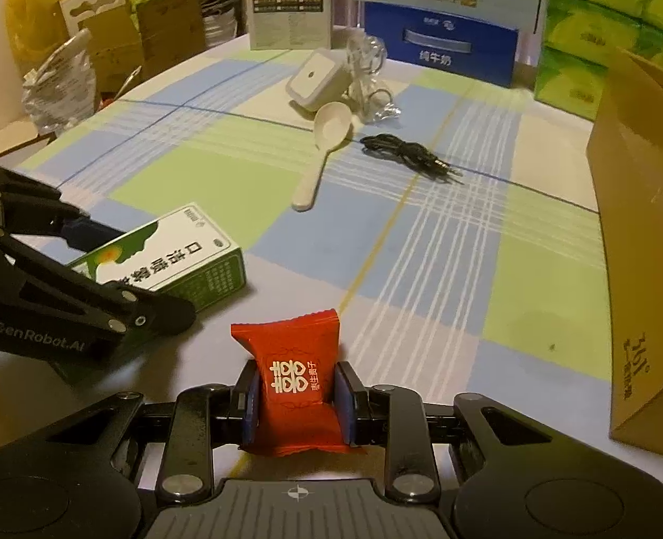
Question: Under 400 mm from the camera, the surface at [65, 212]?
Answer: Yes.

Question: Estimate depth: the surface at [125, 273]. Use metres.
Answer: Approximately 0.178 m.

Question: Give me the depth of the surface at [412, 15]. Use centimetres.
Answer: About 46.2 cm from the camera.

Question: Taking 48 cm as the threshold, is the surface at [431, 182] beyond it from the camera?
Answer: No.

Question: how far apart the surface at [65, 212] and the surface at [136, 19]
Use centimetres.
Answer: approx 109.0 cm

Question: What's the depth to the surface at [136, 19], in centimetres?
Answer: Maybe 89.0 cm.

